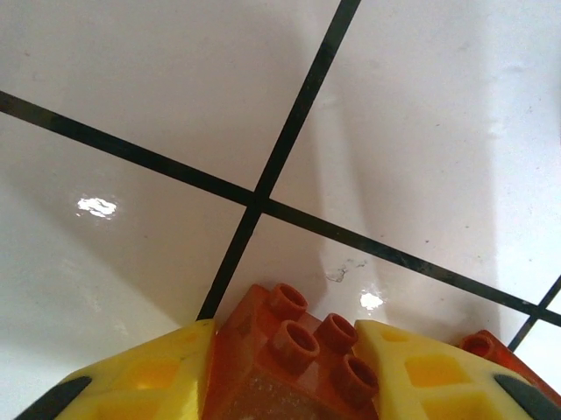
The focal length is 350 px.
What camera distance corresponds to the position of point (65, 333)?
0.086 m

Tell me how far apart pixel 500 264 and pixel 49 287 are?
0.122 meters

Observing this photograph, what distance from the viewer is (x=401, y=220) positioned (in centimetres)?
9.2

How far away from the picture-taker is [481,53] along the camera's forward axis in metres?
0.080

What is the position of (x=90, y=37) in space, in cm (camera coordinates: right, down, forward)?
(-3.7, -3.4, 6.7)

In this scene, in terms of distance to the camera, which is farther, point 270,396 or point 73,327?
point 73,327

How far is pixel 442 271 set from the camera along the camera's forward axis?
100 mm

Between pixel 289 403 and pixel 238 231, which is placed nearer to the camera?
pixel 289 403

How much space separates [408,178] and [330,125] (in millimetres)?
25

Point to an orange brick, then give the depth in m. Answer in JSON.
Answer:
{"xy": [294, 367], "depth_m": 0.066}

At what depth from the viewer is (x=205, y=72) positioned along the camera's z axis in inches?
2.84

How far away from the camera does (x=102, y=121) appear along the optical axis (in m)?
0.072

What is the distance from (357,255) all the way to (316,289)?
0.014m

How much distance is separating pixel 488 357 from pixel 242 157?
0.306 feet

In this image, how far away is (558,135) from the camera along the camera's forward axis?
9.1 centimetres

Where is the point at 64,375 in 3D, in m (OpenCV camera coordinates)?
(-0.057, 0.044, 0.092)

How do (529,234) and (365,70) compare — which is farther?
(529,234)

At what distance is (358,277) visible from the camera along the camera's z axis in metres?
0.095
